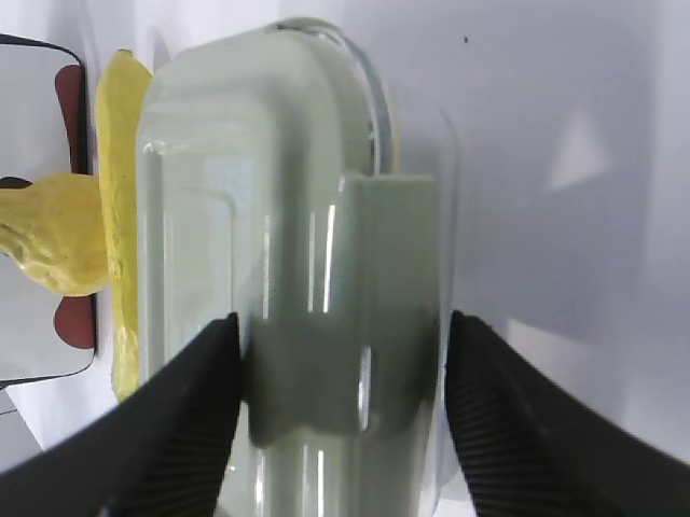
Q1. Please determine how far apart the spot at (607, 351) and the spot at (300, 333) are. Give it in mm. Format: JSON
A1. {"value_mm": 70}

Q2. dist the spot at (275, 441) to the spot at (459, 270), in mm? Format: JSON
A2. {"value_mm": 69}

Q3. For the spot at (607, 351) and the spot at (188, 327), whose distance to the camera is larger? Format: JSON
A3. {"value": "spot at (188, 327)"}

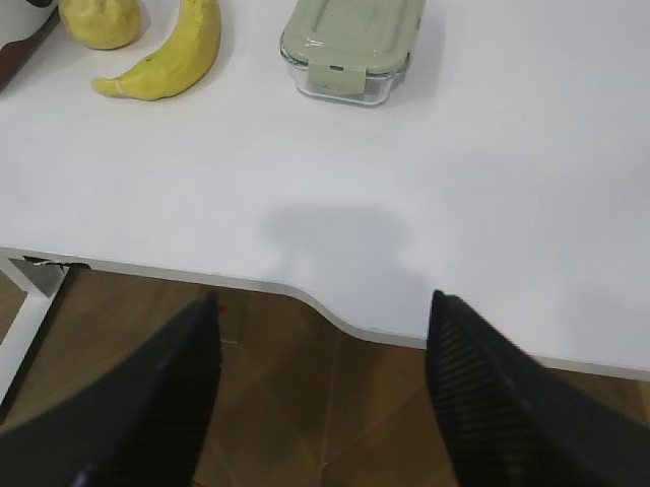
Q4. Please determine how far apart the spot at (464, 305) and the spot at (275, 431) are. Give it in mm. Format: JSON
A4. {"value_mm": 1023}

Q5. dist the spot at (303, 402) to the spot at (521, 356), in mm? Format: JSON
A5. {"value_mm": 1045}

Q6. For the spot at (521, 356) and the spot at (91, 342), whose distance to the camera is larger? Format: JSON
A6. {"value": "spot at (91, 342)"}

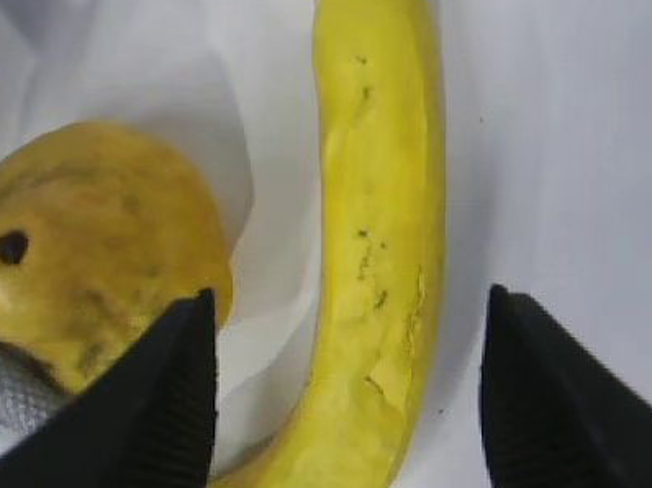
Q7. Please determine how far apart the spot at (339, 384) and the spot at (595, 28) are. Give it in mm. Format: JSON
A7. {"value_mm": 126}

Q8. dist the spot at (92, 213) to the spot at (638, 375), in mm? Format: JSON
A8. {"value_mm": 170}

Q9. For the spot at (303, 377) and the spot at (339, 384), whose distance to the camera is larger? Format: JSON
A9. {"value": "spot at (303, 377)"}

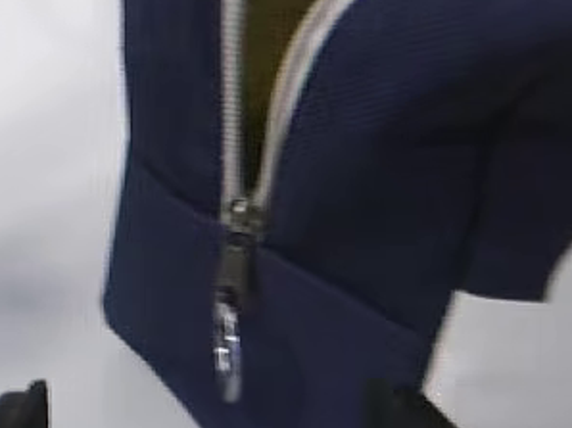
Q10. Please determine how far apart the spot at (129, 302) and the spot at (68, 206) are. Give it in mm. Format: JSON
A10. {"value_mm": 123}

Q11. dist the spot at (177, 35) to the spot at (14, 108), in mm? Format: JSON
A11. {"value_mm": 268}

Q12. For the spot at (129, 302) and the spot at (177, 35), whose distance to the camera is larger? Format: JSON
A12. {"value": "spot at (129, 302)"}

